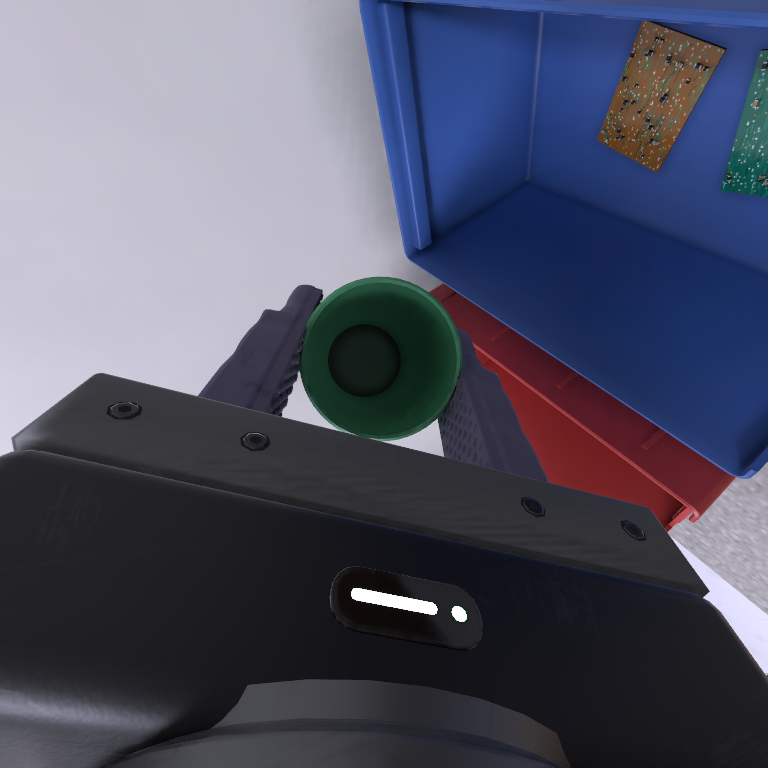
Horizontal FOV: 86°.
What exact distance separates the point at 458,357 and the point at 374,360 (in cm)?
8.6

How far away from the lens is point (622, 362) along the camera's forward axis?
0.706ft

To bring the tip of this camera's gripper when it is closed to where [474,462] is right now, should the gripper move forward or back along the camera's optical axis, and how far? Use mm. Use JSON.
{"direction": "back", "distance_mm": 71}

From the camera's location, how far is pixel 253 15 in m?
0.21

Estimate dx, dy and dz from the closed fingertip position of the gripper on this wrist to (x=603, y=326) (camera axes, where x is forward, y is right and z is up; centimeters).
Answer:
(4.7, 12.6, 0.9)

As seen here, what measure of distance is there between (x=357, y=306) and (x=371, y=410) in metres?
0.05

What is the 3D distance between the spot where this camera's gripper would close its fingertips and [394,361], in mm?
44

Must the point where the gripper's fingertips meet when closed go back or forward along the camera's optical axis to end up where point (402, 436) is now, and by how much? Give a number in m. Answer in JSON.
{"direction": "back", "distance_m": 0.040}

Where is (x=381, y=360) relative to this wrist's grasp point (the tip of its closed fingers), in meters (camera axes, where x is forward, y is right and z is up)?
(0.041, 0.001, -0.010)

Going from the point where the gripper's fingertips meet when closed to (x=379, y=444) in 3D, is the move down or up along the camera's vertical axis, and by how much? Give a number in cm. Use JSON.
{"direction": "down", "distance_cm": 3.5}

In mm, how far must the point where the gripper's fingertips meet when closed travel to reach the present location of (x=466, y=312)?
153

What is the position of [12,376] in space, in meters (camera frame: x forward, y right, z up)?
(0.238, -0.215, 0.004)

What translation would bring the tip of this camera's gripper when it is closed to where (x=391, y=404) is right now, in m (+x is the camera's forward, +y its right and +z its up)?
(0.008, 0.006, -0.033)

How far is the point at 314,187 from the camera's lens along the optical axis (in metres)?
0.28

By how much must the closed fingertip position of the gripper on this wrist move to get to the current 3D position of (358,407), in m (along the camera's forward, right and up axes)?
(0.007, -0.010, -0.034)

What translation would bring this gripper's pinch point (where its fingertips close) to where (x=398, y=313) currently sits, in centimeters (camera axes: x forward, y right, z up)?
(-0.4, 0.9, 0.8)

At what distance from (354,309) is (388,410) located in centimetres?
4.7

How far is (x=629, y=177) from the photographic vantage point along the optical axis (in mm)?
260

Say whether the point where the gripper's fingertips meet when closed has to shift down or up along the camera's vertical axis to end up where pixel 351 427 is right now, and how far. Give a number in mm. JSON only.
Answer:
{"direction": "down", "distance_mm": 39}

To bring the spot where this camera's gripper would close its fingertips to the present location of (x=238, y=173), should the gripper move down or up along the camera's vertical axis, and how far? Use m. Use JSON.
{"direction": "up", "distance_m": 0.102}
